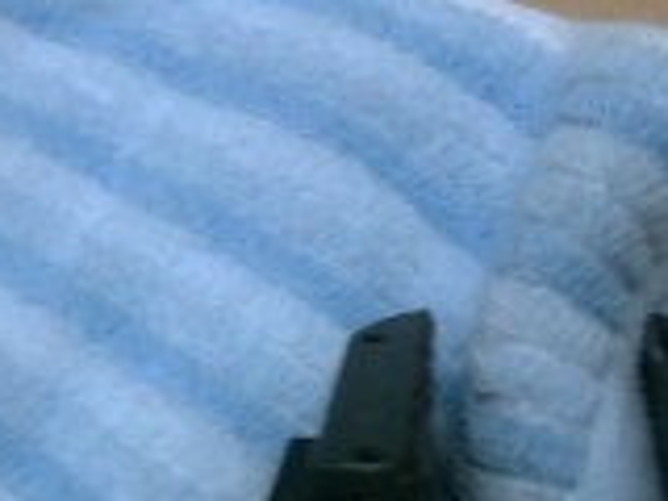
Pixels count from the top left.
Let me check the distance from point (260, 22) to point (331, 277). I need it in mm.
54 millimetres
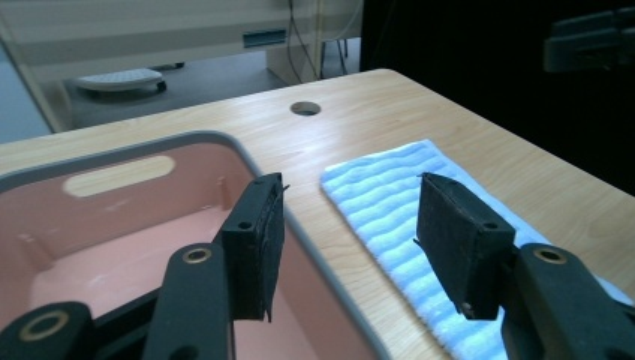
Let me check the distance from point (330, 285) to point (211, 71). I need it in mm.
2092 millimetres
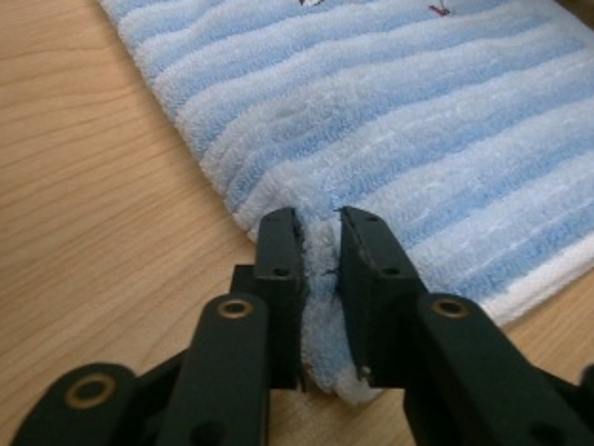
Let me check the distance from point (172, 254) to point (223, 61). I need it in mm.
65 millimetres
